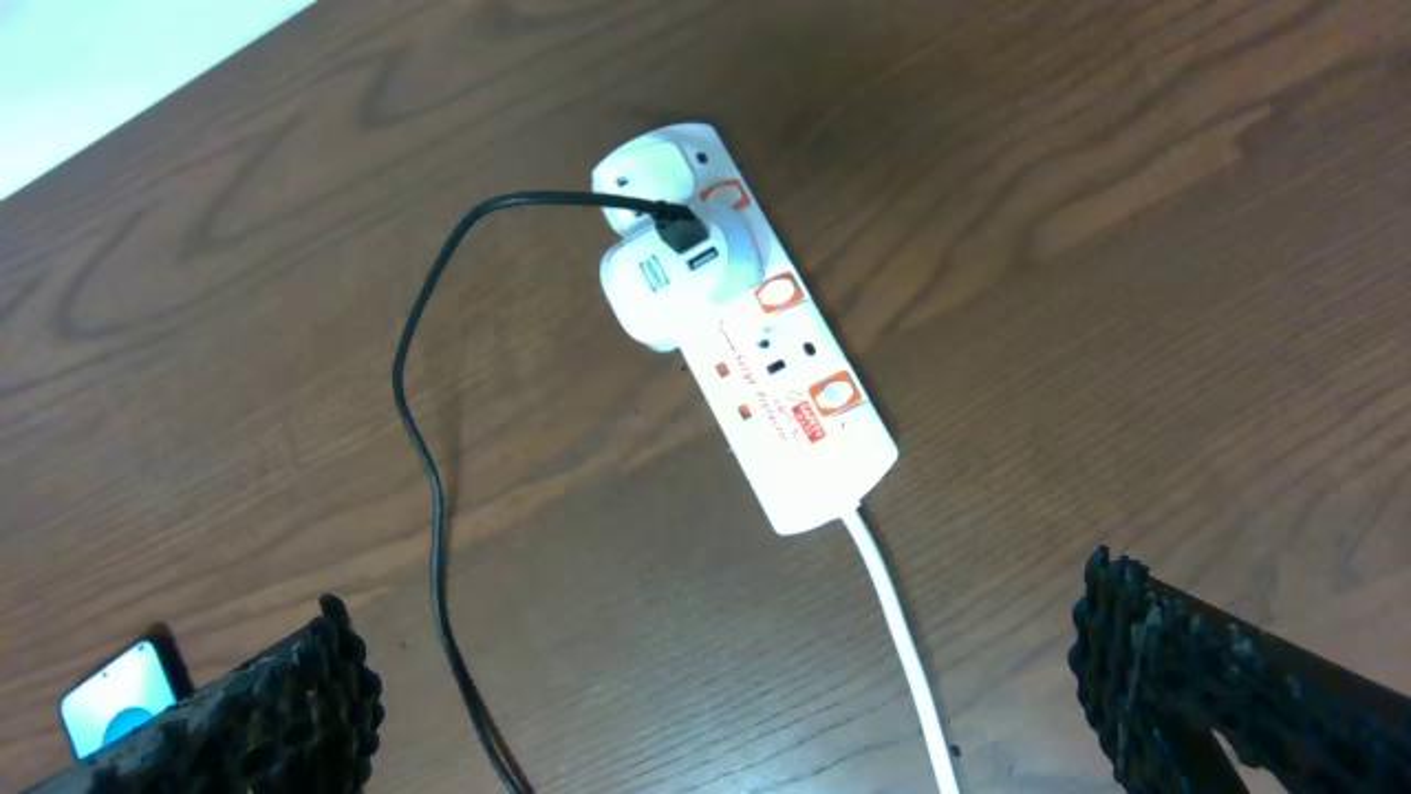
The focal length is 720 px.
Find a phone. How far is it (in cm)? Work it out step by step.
Location: (135, 687)
Opposite edges: (66, 732), (178, 657)
Size in pixels = √((178 - 66)² + (732 - 657)²) = 135 px
True size ≈ 7.3 cm
Distance = focal length · true size / size in pixels = 720 · 7.3 / 135 = 38.9 cm
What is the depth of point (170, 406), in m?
0.422
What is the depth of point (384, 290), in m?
0.404
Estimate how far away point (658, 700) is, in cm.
34.1
